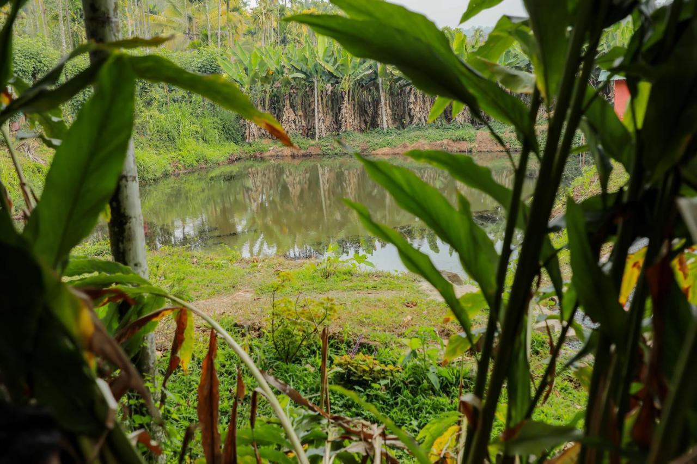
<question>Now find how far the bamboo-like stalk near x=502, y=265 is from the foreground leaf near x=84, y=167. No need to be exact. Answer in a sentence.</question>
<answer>I'd say 3 feet.</answer>
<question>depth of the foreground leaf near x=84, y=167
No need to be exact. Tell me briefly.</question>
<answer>4 feet from the camera.</answer>
